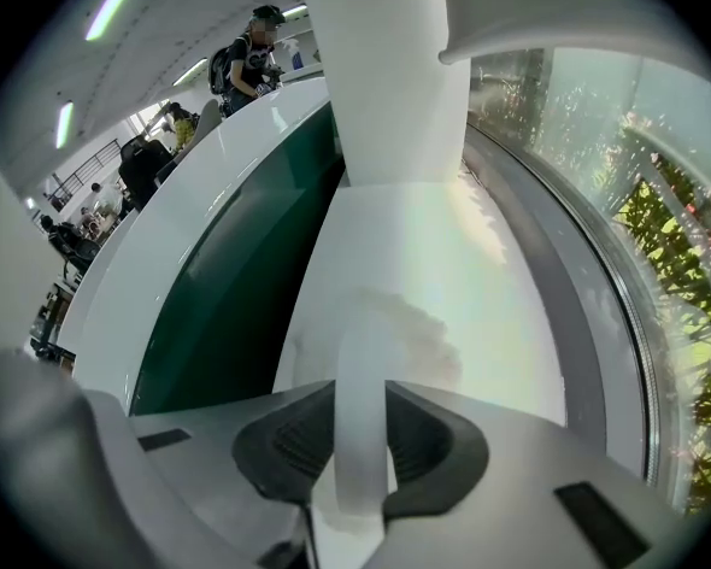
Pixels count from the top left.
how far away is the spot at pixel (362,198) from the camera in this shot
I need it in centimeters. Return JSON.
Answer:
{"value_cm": 27.9}
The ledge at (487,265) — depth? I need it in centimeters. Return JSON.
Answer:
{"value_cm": 18.0}
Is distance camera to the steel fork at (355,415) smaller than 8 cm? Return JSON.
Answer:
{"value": null}
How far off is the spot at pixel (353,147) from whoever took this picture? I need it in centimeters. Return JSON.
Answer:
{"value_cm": 24.9}
